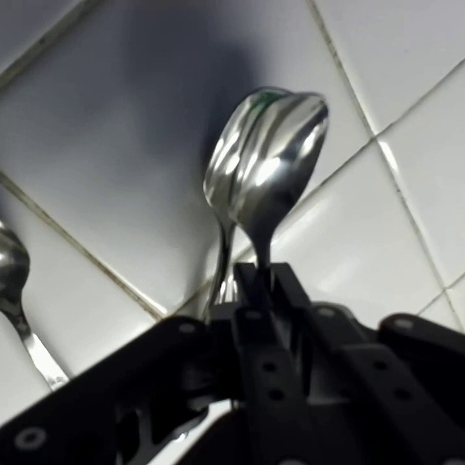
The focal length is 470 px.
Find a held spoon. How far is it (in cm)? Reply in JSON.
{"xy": [280, 161], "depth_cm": 14.8}
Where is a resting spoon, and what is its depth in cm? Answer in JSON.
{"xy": [223, 161], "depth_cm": 15.1}
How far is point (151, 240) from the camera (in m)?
0.17
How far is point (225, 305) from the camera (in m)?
0.15
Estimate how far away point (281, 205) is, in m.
0.15
